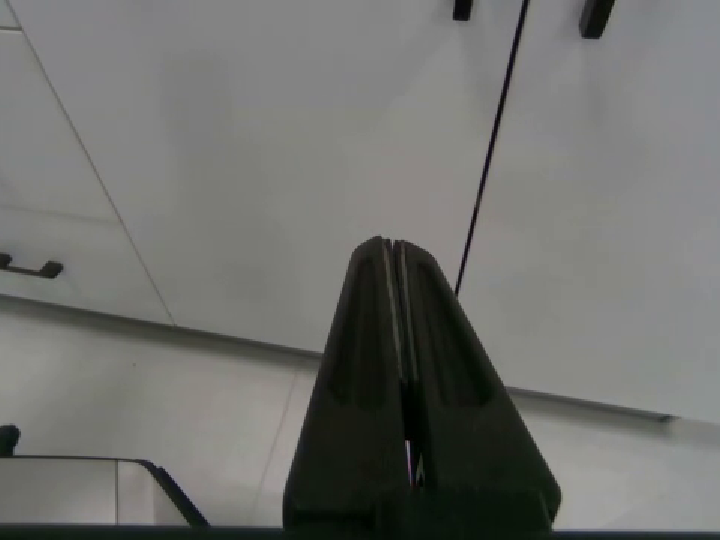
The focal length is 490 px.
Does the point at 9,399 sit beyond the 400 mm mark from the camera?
yes
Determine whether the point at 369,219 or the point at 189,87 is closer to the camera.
point at 189,87
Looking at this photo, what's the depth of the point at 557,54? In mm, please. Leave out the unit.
347
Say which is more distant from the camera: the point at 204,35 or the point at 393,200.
point at 393,200
